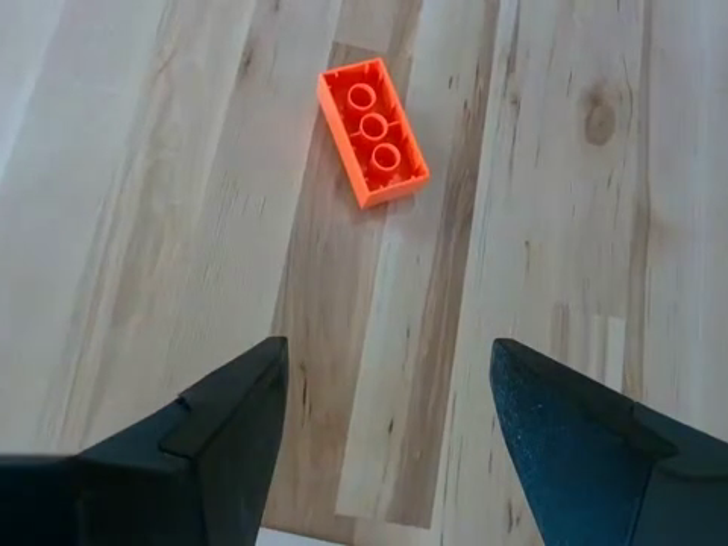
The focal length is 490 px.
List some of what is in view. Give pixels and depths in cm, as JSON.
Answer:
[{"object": "orange block", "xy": [373, 129], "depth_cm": 23.8}]

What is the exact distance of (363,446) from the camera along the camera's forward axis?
225 millimetres

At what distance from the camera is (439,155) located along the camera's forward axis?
257mm

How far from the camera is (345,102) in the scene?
235 mm

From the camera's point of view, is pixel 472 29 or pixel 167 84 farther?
pixel 472 29

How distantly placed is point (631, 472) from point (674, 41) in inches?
12.62

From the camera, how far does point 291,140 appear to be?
0.25 meters

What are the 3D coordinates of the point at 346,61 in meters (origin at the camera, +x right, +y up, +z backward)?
(-0.009, 0.112, -0.260)

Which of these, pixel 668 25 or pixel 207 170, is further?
pixel 668 25

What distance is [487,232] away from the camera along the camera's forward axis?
0.25 metres

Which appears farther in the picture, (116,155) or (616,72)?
(616,72)

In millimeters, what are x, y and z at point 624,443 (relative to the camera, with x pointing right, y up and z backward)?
(35, -23, -65)

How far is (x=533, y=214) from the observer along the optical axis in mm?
259

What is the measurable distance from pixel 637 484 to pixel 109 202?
234mm

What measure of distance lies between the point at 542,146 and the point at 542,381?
21.2 cm

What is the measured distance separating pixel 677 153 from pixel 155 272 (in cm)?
28.7

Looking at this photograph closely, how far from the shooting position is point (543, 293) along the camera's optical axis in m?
0.25

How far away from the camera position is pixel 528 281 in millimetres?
252
